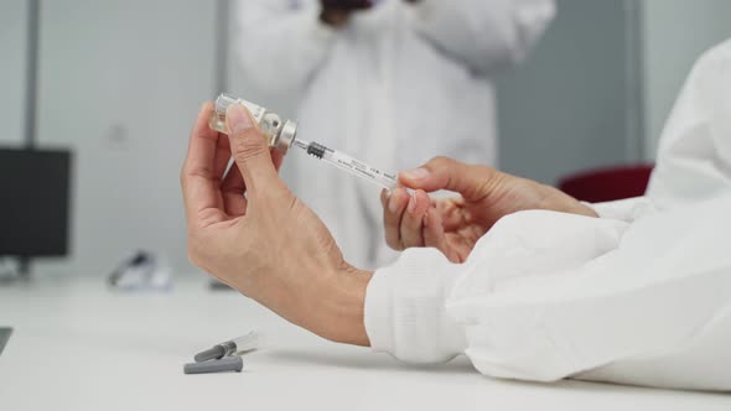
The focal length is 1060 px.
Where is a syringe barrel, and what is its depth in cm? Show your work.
Position in the image: (353, 166)
Edge pixels: (309, 146), (398, 185)
Size in pixels = √((398 − 309)² + (185 − 146)²) = 97 px
Real size ≈ 5.7 cm
Distance = focal length × real size ÷ size in pixels = 1060 × 5.7 ÷ 97 = 62.3 cm
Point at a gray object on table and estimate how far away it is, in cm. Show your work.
Position in the image: (216, 365)
Edge pixels: (183, 369), (243, 363)
Size in pixels = √((243 − 183)² + (369 − 363)²) = 60 px
Real size ≈ 3.0 cm
Distance = focal length × real size ÷ size in pixels = 1060 × 3.0 ÷ 60 = 53.0 cm
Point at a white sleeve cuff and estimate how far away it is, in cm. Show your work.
Position in the image: (414, 308)
Edge pixels: (408, 250), (419, 362)
Size in pixels = √((419 − 408)² + (362 − 250)²) = 113 px
Real size ≈ 5.5 cm
Distance = focal length × real size ÷ size in pixels = 1060 × 5.5 ÷ 113 = 51.6 cm
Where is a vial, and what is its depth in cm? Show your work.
Position in the image: (263, 119)
Edge pixels: (216, 107), (295, 135)
Size in pixels = √((295 − 216)² + (135 − 107)²) = 84 px
Real size ≈ 4.7 cm
Distance = focal length × real size ÷ size in pixels = 1060 × 4.7 ÷ 84 = 59.3 cm
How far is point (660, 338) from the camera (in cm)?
45.9
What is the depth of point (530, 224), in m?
0.502
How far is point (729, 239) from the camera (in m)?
0.454
